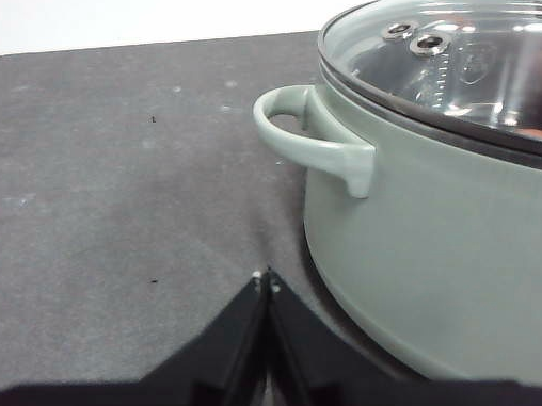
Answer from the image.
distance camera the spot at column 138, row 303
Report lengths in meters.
Maybe 0.29 meters.
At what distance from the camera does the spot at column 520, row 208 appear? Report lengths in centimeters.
Somewhere near 16 centimeters.
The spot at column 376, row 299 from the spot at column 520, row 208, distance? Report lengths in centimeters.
Straight line: 8 centimeters.
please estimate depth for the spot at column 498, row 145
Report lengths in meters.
Roughly 0.16 meters from the viewpoint.
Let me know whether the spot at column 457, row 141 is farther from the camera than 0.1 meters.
yes
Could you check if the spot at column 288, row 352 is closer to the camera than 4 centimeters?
no
